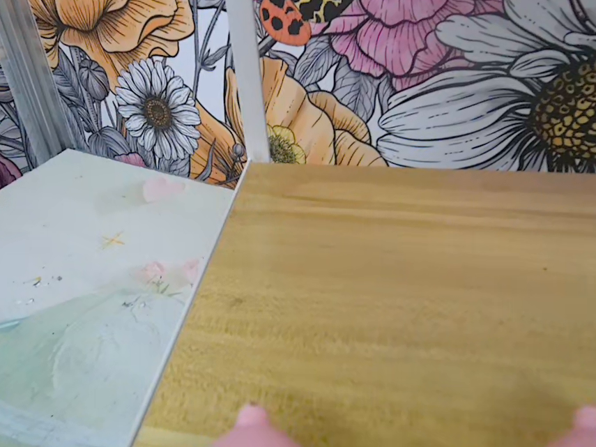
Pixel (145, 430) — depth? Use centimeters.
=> 12.4
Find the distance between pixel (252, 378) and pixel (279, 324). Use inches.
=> 0.8
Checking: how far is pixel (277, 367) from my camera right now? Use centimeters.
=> 13.9
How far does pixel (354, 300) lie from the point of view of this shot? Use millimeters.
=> 159
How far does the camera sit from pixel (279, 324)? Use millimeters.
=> 152
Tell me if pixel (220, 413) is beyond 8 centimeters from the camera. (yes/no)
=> yes
